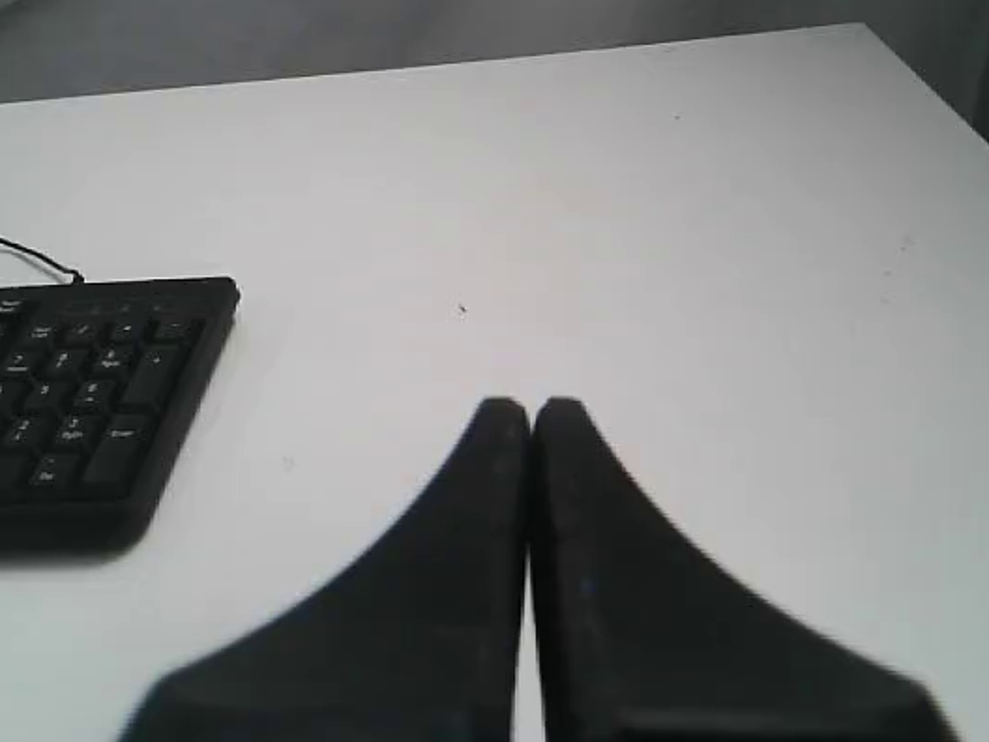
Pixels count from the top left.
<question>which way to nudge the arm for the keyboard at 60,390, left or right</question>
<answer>Left.</answer>
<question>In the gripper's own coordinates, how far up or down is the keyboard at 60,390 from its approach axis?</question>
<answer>102 millimeters down.</answer>
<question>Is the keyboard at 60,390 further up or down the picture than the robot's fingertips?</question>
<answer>Up.</answer>
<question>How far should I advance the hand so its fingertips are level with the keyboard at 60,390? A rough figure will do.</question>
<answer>About 222 millimeters.</answer>
